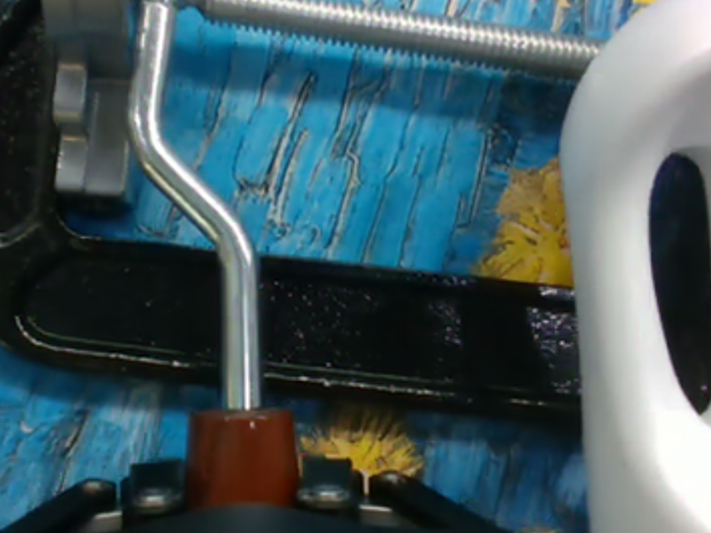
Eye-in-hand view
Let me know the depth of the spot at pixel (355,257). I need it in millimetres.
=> about 323 mm
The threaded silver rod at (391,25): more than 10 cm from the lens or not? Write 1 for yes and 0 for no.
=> 1
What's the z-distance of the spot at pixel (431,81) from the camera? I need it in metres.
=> about 0.333 m
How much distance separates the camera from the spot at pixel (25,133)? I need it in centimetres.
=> about 29.4 cm
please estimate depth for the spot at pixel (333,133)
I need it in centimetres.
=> about 32.6 cm
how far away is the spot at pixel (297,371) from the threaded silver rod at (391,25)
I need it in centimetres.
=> about 12.0 cm
